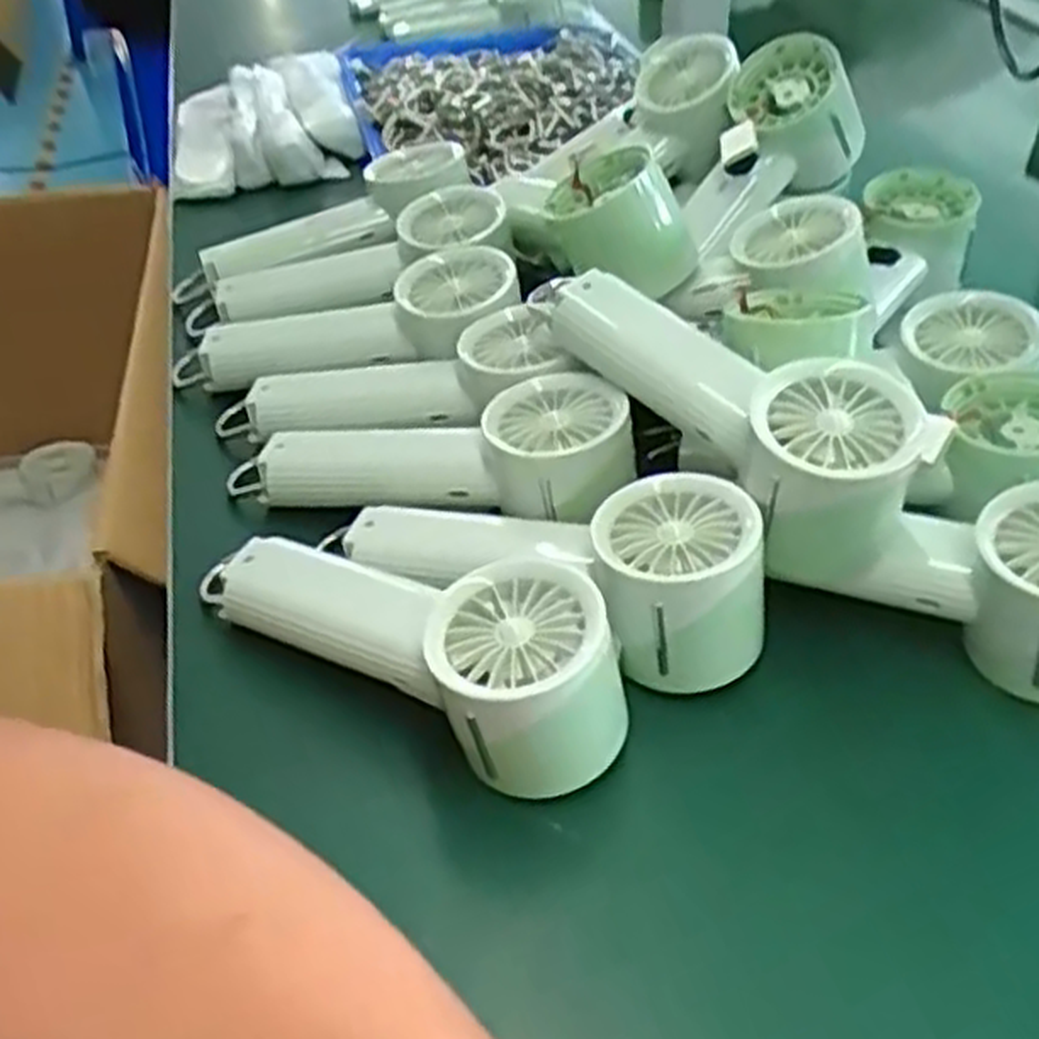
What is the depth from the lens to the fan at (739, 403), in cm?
41.8
